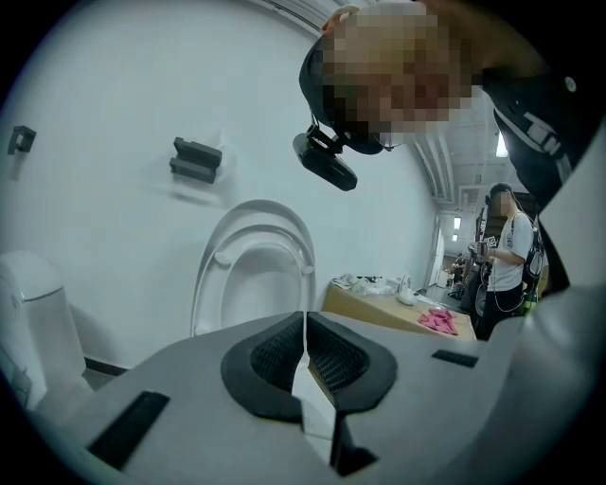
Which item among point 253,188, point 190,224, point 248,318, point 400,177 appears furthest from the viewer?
point 400,177

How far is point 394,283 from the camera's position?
1.20 metres

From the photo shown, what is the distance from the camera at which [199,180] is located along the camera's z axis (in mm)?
457

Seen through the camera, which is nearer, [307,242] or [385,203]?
[307,242]

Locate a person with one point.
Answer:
[511,256]

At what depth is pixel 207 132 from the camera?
1.367 feet

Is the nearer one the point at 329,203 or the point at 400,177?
the point at 329,203

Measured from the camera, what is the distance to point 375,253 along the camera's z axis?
1.18 metres

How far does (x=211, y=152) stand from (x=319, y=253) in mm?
701

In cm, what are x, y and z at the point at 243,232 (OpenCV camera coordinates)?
(-16.0, -2.0, 36.7)

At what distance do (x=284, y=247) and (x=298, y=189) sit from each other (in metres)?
0.39

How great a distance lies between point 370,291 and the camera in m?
0.88

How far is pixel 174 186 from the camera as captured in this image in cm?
40.7

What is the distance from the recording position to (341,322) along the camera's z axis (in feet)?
0.28

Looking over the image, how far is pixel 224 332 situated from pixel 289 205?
65.0 centimetres

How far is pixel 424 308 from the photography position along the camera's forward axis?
724 mm

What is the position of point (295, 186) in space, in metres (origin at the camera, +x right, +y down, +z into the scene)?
(-0.038, -0.268, 0.687)

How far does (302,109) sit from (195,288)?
957 millimetres
